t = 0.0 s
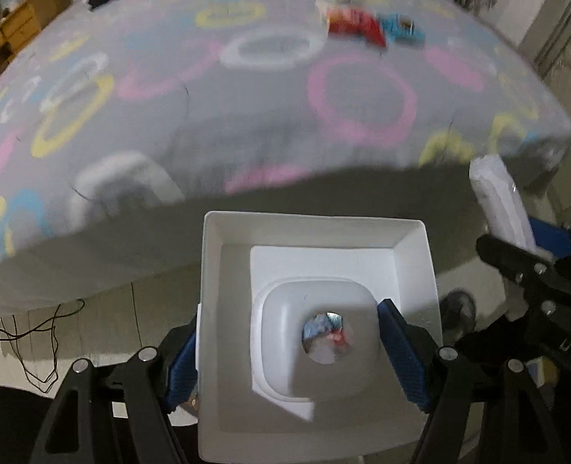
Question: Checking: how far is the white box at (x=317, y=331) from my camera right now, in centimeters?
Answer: about 9.0 centimeters

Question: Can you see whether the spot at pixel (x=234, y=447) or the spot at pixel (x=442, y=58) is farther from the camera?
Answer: the spot at pixel (x=442, y=58)

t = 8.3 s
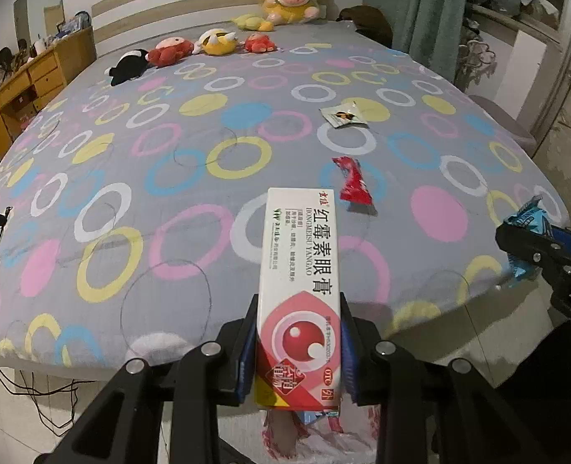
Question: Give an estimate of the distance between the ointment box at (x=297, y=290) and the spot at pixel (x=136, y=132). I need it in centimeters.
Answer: about 51.9 centimeters

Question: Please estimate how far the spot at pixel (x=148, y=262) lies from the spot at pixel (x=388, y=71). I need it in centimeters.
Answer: about 86.0 centimeters

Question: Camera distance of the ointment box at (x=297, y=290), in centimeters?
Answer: about 10.1 centimeters

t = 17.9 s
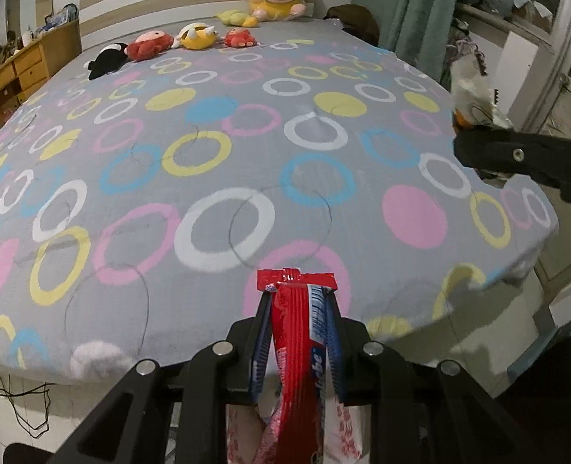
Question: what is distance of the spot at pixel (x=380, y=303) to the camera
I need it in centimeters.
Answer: about 22.9 centimeters

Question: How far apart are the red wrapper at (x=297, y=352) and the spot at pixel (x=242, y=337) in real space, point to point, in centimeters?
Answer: about 2.1 centimeters

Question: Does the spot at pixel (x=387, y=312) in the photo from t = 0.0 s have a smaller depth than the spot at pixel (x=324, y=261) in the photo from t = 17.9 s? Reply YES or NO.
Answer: YES

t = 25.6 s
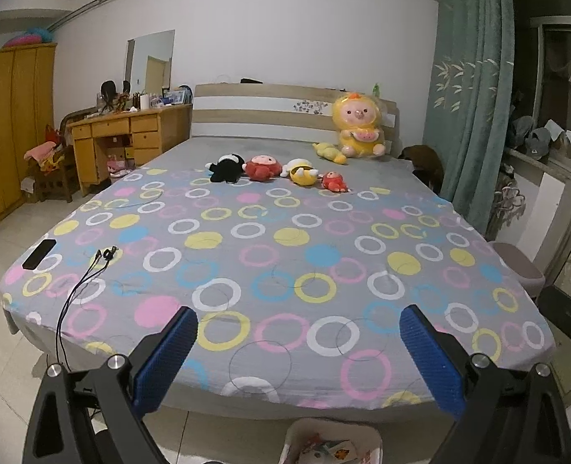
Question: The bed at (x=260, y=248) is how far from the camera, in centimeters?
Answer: about 72.8 centimeters

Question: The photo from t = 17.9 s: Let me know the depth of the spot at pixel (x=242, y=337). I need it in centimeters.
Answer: about 8.6 centimeters

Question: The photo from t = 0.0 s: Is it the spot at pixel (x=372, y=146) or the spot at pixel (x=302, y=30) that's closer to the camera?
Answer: the spot at pixel (x=372, y=146)

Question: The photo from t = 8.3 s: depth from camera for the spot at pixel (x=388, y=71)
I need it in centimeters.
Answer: about 67.7 centimeters

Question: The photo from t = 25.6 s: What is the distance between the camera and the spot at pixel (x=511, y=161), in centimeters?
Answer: about 104.4 centimeters

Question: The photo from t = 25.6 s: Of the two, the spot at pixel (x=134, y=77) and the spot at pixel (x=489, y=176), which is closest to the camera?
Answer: the spot at pixel (x=489, y=176)

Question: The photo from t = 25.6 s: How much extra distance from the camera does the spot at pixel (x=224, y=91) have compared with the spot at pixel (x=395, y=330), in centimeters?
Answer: about 145.5 centimeters

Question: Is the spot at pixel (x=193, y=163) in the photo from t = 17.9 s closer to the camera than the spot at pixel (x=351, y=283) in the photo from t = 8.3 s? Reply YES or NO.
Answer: NO

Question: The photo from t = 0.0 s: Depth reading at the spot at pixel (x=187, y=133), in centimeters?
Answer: about 15.5 centimeters

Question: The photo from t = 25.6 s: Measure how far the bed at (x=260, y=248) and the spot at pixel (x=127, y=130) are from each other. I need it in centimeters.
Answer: about 181.1 centimeters

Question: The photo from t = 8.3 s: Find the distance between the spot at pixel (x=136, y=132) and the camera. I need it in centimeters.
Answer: about 44.1 centimeters

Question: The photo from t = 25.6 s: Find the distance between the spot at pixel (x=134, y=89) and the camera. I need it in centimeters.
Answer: about 334.4 centimeters

